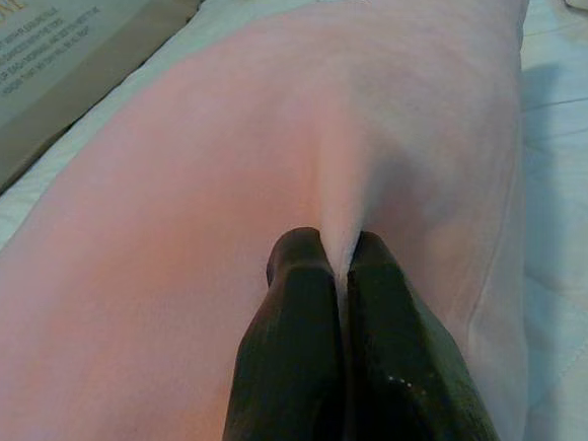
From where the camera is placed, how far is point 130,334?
0.099m

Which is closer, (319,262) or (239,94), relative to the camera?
(319,262)

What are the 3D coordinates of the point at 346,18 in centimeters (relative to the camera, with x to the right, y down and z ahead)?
(2.5, -9.8, 19.9)

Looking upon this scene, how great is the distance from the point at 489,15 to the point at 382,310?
0.698 feet

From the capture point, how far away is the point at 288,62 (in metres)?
0.166

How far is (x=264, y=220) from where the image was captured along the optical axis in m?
0.109

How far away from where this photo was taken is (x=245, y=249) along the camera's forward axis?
0.105 m

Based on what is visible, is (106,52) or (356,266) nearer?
(356,266)

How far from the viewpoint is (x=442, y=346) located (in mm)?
63

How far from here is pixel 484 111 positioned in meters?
0.157

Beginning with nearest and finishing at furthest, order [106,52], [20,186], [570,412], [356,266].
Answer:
[356,266]
[570,412]
[20,186]
[106,52]

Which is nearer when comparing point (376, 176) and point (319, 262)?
point (319, 262)

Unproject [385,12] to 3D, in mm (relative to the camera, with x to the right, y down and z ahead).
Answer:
(45, -103, 202)

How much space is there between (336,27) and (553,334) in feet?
0.554

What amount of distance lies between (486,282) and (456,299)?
0.015 metres

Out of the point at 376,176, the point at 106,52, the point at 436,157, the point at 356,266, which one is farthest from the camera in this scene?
the point at 106,52

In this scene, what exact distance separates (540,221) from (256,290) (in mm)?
191

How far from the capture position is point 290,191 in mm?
113

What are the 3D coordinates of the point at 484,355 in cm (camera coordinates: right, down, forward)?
(5.5, 3.9, 12.0)

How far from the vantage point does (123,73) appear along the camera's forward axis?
921mm

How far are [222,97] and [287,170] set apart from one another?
0.188 ft

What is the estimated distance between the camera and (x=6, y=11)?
772mm

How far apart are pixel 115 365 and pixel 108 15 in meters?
1.040
